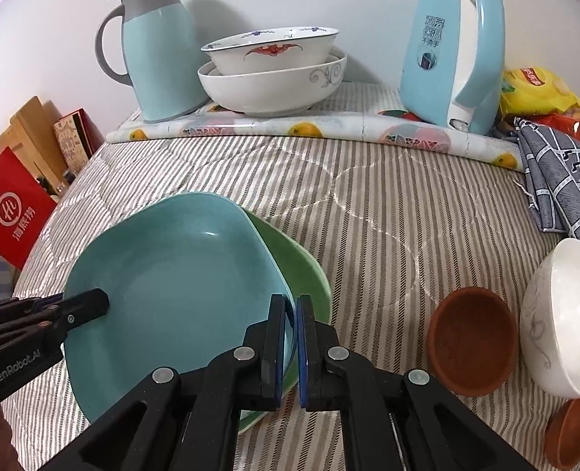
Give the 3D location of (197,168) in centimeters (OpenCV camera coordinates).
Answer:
(-10.4, -7.5, 27.3)

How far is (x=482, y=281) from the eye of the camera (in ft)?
0.541

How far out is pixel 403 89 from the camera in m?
0.289

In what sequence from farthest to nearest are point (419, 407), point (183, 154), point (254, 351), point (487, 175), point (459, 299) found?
point (183, 154) → point (487, 175) → point (459, 299) → point (254, 351) → point (419, 407)

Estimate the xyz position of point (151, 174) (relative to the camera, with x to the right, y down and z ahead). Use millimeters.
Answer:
(-168, -74, 278)

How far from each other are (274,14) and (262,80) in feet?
0.701

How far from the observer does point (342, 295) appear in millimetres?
175

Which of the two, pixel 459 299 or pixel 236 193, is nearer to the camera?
pixel 459 299

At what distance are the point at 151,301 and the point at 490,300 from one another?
0.229m

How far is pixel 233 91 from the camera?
9.83 inches

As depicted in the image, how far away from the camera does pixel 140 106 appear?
13.36 inches

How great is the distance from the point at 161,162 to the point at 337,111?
237 millimetres

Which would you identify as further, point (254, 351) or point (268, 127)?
point (268, 127)

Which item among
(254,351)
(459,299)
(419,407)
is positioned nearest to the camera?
(419,407)

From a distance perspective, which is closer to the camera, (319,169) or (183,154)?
(319,169)

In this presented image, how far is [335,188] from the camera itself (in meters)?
0.233

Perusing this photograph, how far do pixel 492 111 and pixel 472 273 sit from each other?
0.231m

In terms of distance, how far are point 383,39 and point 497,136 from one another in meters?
0.230

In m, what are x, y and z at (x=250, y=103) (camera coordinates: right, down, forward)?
(-0.044, -0.148, 0.263)

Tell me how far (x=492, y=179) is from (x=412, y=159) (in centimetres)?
10.4

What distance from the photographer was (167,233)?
6.67 inches

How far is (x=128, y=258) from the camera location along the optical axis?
0.162 m

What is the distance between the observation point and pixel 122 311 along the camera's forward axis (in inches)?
5.83
